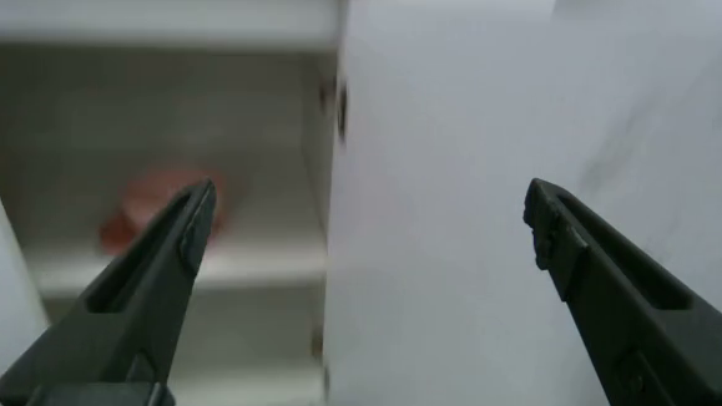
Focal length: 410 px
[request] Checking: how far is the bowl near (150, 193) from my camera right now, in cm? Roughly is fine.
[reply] Maybe 57cm.
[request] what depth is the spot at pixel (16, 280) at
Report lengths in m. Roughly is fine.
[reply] It's 0.44m away.
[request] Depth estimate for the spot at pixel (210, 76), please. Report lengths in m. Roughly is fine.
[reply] I'd estimate 0.81m.
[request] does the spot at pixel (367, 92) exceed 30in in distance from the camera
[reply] No
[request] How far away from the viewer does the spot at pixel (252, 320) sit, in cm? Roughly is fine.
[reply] Somewhere near 78cm.
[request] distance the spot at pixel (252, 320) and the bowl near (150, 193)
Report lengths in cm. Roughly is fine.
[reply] approx 33cm
